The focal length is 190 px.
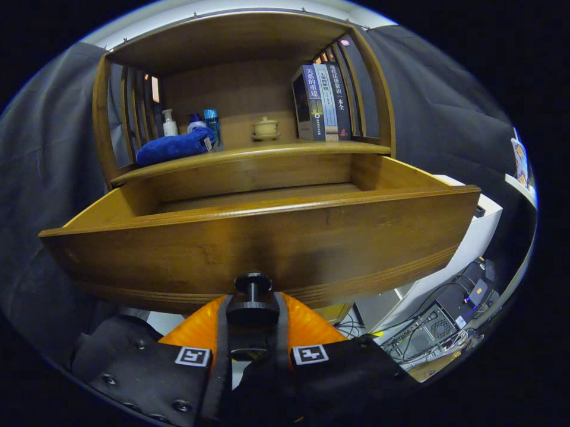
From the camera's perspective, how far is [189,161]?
29.2 centimetres

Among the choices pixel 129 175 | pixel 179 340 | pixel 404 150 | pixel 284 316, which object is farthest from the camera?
pixel 404 150

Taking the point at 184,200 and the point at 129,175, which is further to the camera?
the point at 184,200

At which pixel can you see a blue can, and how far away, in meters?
[211,123], 0.533 meters

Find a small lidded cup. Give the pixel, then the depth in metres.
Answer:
(266, 128), 0.520 metres

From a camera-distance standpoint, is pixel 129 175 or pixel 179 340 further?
pixel 129 175

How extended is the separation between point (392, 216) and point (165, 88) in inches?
31.42

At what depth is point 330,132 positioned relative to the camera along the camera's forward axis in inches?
17.05

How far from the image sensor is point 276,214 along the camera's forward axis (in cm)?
11.8

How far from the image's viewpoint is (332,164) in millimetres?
427

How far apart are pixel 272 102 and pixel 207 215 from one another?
0.641 metres

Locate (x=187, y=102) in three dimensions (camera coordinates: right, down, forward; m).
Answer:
(-0.320, -0.459, 0.517)

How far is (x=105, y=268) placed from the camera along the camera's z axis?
120 millimetres

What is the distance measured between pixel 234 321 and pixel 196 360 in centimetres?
5.4

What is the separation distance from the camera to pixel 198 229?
115 mm

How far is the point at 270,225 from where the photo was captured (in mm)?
121

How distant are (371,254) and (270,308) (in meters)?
0.096

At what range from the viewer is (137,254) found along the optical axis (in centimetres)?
11.7

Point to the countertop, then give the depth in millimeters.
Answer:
(284, 152), 307 millimeters

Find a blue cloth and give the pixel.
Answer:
[171, 147]

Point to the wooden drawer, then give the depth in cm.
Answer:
(261, 237), 12.4 cm

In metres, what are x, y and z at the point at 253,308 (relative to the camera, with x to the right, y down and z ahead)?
(-0.017, 0.065, 0.102)
